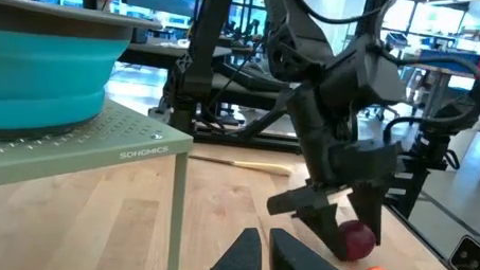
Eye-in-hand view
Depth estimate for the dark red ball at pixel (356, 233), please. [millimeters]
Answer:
401 millimeters
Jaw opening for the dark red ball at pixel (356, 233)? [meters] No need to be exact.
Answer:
0.03 meters
